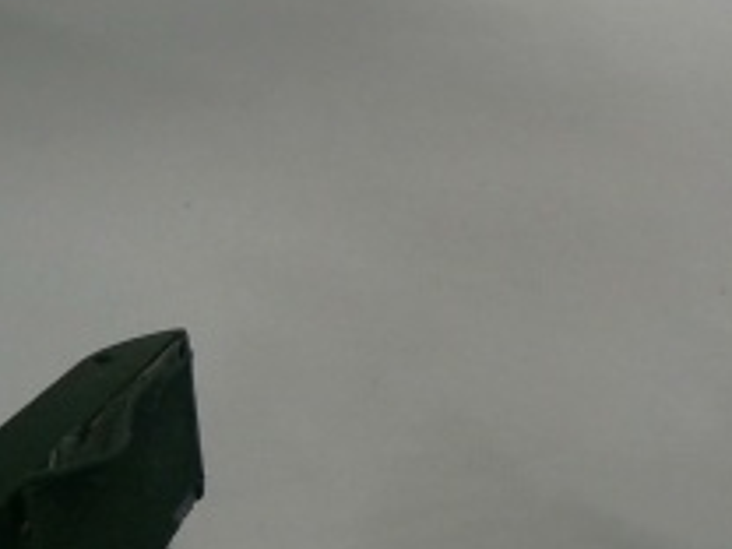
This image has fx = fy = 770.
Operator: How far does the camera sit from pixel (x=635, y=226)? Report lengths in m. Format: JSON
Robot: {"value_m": 0.162}
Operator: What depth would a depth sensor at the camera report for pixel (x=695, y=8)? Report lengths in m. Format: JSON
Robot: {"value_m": 0.206}
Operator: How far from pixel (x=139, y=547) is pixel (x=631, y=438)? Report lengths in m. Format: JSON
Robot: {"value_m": 0.089}
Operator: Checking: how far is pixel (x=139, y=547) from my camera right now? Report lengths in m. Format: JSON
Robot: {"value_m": 0.080}
